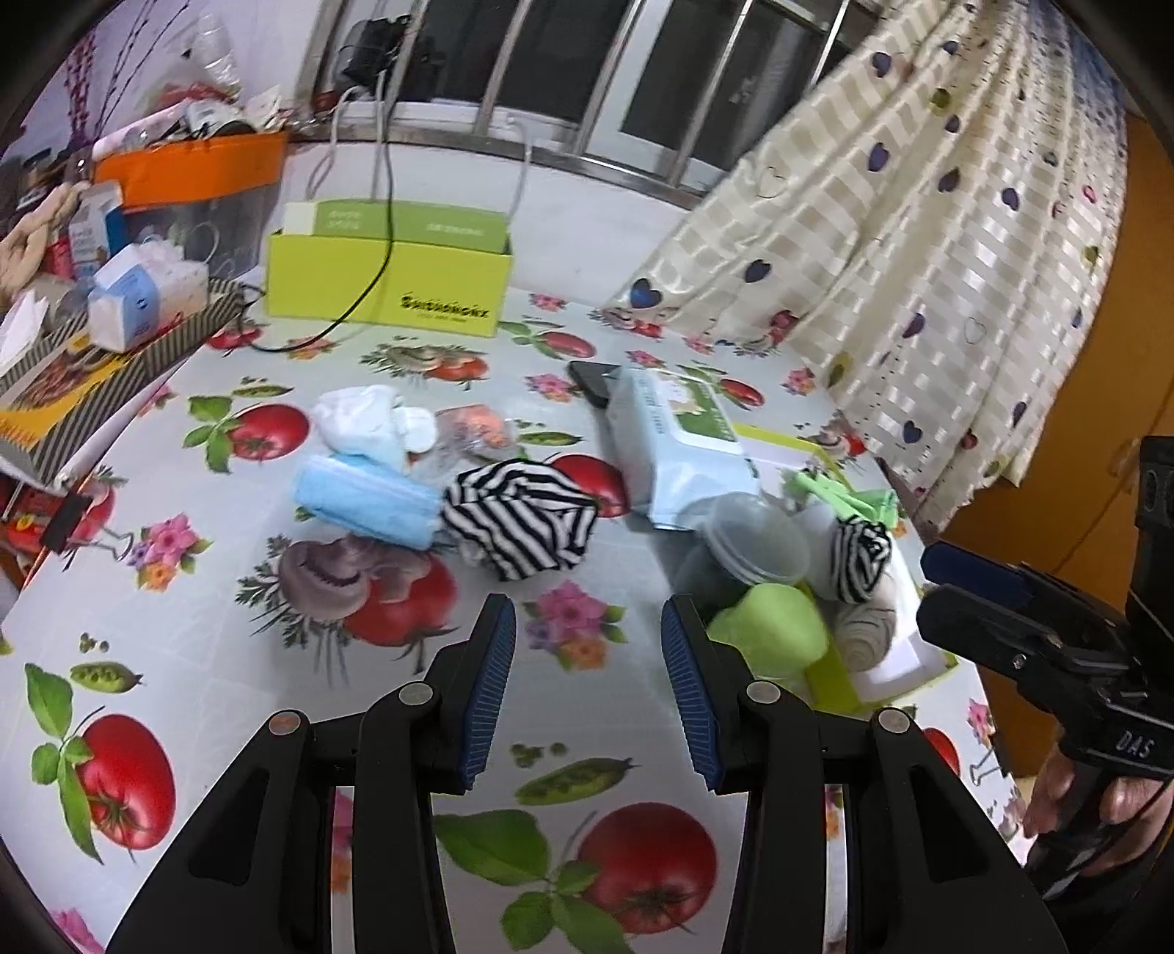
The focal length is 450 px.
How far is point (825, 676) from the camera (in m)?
0.234
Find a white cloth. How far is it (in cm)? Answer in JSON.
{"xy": [927, 220], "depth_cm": 47.1}
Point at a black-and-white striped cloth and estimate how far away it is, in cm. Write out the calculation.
Location: (523, 511)
Edge pixels: (474, 469), (576, 565)
Span in pixels = √((576 - 474)² + (565 - 469)²) = 140 px
Real span ≈ 8.0 cm
Distance = focal length × real span / span in pixels = 450 × 8.0 / 140 = 25.7 cm
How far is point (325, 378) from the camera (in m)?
0.328
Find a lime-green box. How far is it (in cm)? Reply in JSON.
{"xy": [446, 276], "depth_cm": 40.6}
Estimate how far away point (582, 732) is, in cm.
19.1
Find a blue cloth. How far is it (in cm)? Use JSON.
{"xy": [360, 494], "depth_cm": 22.5}
